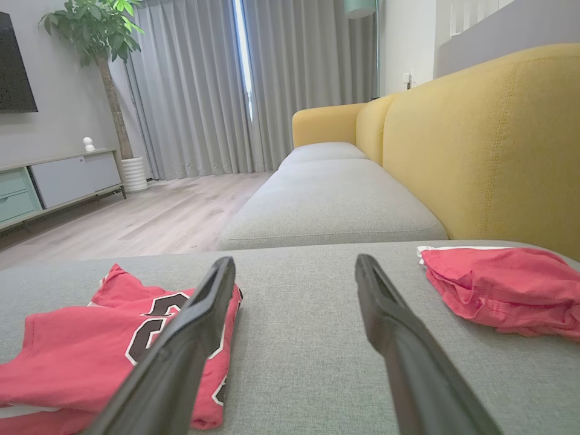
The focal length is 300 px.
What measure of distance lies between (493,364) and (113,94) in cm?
378.3

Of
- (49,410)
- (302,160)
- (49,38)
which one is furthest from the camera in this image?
(49,38)

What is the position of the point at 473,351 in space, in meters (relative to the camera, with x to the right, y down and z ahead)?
(0.157, 0.115, 0.243)

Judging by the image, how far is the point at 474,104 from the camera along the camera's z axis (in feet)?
1.99

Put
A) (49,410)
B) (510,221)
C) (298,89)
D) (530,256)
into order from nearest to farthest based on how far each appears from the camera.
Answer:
(49,410) → (530,256) → (510,221) → (298,89)

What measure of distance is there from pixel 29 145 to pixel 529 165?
309.7 centimetres

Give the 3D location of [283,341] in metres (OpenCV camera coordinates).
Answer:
(-0.006, 0.116, 0.272)

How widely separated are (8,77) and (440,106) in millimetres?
2881

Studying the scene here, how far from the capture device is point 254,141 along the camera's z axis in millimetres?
3782

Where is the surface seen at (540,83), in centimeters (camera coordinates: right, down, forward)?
(42.7, -22.9, 50.7)

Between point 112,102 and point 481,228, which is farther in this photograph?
point 112,102

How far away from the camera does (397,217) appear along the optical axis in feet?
2.25

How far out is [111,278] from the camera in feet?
1.11

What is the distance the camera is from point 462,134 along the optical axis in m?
0.64

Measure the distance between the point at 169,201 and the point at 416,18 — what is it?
2.31 metres

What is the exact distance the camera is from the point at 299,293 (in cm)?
34.3

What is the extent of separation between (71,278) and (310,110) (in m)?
2.64

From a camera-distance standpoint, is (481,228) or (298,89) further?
(298,89)

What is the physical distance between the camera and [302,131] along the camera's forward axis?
283.3 centimetres

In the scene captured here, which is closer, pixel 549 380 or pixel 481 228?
pixel 549 380

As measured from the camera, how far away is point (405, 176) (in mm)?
1114

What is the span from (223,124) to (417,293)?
3779 mm

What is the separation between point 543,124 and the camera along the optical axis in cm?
51.2
